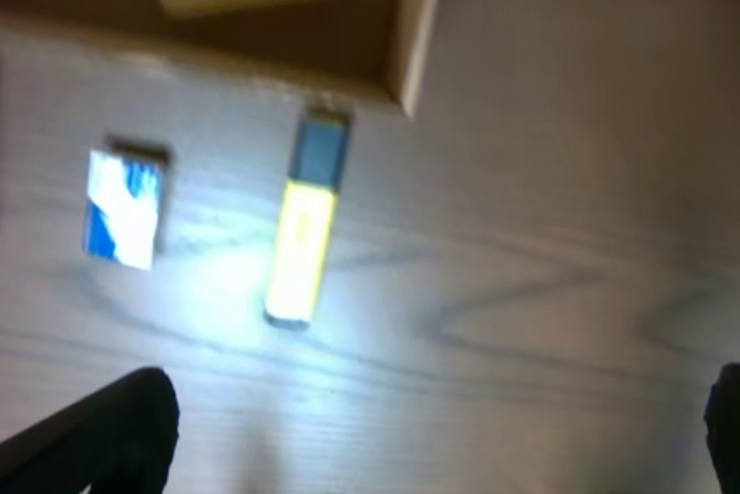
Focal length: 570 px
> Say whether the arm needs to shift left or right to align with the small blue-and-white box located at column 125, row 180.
left
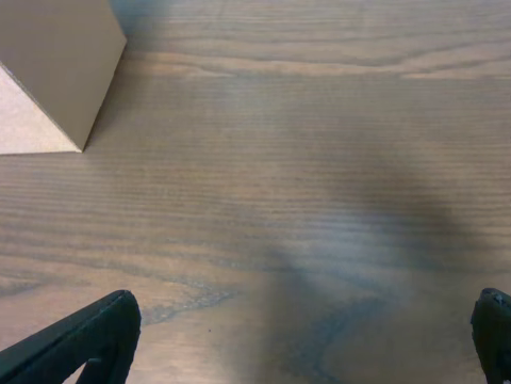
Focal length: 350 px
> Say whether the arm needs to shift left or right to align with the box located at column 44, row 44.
left
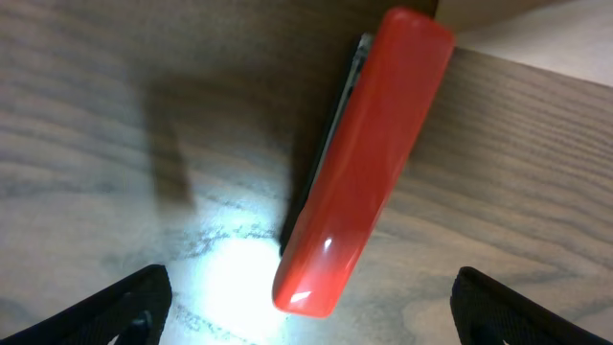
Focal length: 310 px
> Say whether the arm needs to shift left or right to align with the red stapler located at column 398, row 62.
right
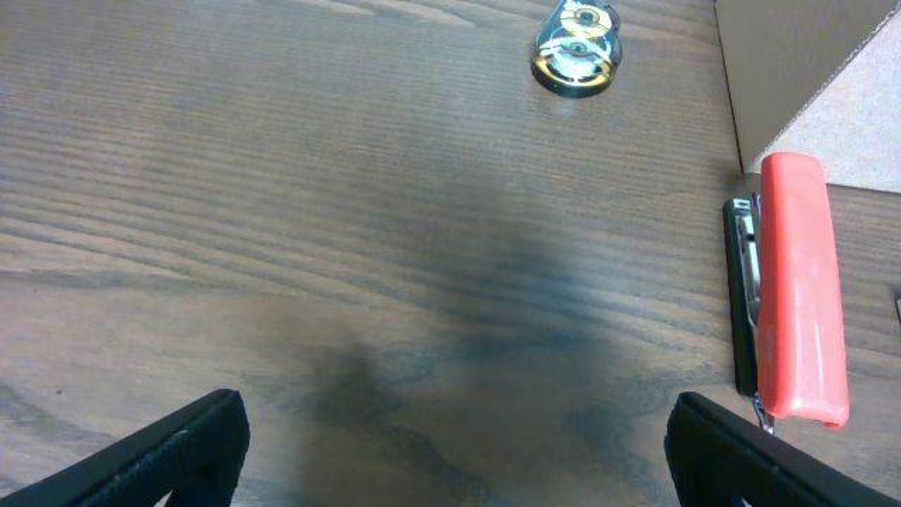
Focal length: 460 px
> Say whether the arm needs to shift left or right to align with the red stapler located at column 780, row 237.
right
